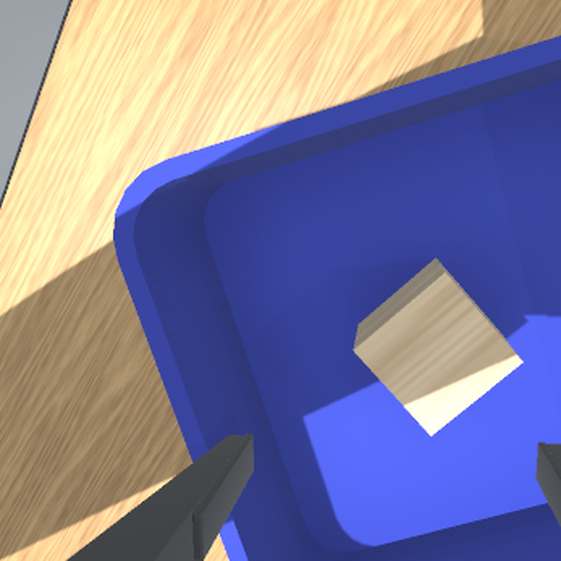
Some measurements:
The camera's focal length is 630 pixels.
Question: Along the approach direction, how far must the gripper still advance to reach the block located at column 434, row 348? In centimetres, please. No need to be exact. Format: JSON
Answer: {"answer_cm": 7}

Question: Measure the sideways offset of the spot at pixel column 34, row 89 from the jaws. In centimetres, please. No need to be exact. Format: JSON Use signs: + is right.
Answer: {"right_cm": -14}

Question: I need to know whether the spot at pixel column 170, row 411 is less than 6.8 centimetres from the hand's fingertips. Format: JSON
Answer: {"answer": false}

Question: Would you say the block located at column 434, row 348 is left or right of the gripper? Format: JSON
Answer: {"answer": "right"}

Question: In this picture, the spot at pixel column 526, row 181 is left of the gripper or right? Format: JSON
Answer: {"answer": "right"}

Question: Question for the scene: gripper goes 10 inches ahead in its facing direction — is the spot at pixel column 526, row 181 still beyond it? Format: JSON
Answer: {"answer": false}

